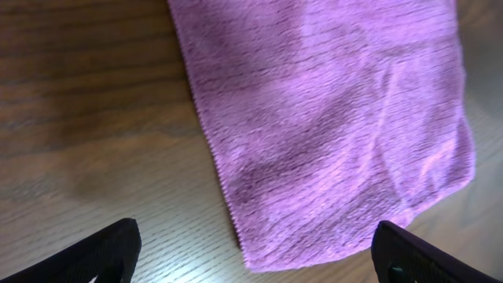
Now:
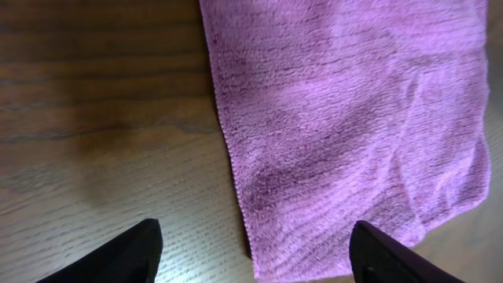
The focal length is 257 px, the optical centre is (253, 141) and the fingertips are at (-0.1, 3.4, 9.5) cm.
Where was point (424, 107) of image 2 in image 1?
[401, 95]
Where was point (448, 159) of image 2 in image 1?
[430, 144]
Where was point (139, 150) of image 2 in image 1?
[128, 156]
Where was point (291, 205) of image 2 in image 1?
[275, 196]
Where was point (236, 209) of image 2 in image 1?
[224, 204]
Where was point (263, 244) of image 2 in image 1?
[251, 234]
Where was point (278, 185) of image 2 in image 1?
[262, 178]
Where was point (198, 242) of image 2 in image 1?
[191, 238]
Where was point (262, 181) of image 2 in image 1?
[246, 176]
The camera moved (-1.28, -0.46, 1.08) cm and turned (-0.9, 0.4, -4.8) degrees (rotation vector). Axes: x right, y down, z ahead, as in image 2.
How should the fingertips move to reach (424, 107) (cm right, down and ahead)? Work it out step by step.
In image 1: (401, 95)
Lens distortion: small
Without the rotation = (401, 95) rotated by (0.9, -0.4, 4.8) degrees = (402, 103)
Shift in x = 402 - 424 = -22 px
Pixels from centre = 402 - 253 = 149 px
Depth = (focal length * move right - pixels from centre * move ahead) / shift = (257 * (-1.28) - 149 * 1.08) / (-22) = (-328.96 - 160.92) / (-22) = -489.88 / (-22) = 22.3 cm
Right of the camera ~ 15.0 cm
Down from the camera ~ -3.0 cm
Offset = (right, down, depth) - fingertips = (15.0, -3.0, 22.3) - (-0.1, 3.4, 9.5) = (15.1, -6.4, 12.8) cm
Between the fingers? no
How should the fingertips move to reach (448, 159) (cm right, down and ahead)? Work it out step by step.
In image 1: (430, 144)
Lens distortion: small
Without the rotation = (430, 144) rotated by (0.9, -0.4, 4.8) degrees = (427, 155)
Shift in x = 427 - 448 = -21 px
Pixels from centre = 427 - 253 = 174 px
Depth = (focal length * move right - pixels from centre * move ahead) / shift = (257 * (-1.28) - 174 * 1.08) / (-21) = (-328.96 - 187.92) / (-21) = -516.88 / (-21) = 24.6 cm
Right of the camera ~ 19.0 cm
Down from the camera ~ 1.8 cm
Offset = (right, down, depth) - fingertips = (19.0, 1.8, 24.6) - (-0.1, 3.4, 9.5) = (19.1, -1.6, 15.1) cm
Between the fingers? no
